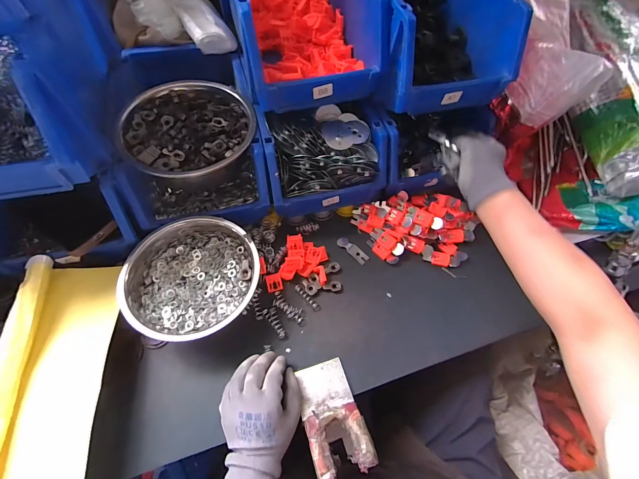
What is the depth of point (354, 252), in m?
0.514
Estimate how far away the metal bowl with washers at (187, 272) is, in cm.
43.7
